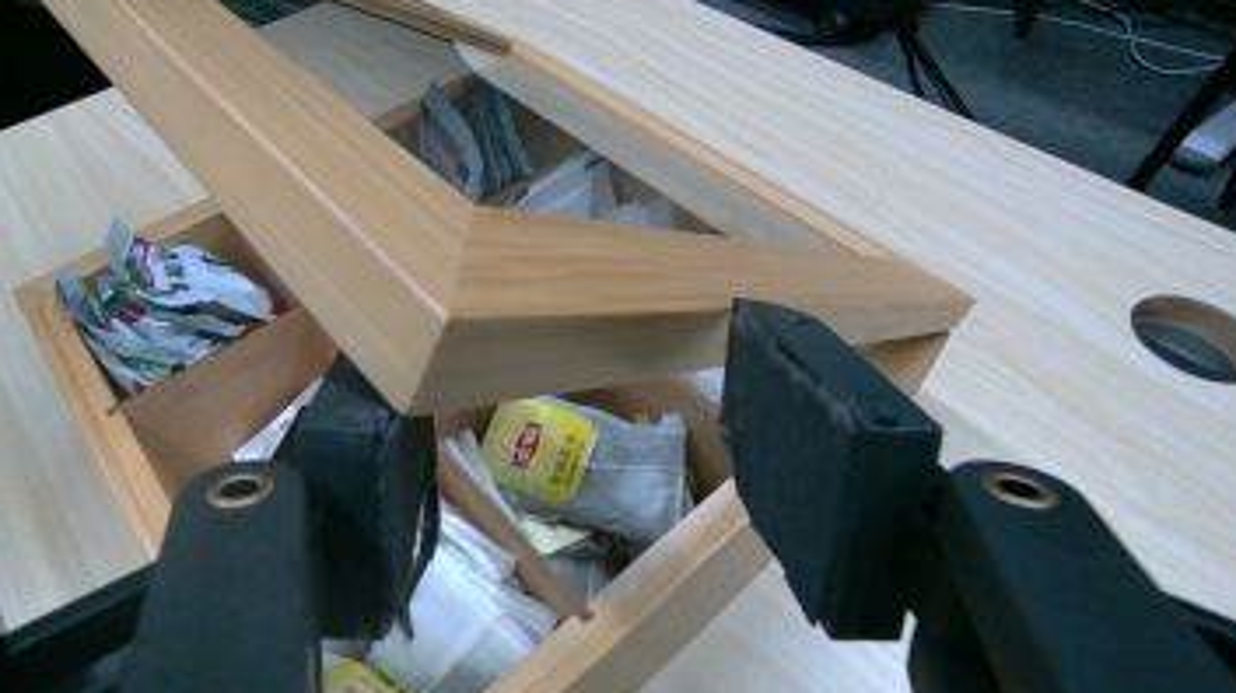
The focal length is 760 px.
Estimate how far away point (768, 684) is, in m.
0.243
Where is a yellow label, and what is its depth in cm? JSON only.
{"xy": [544, 439], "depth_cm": 23.4}
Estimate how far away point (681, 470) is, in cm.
22.9
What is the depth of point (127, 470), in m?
0.221
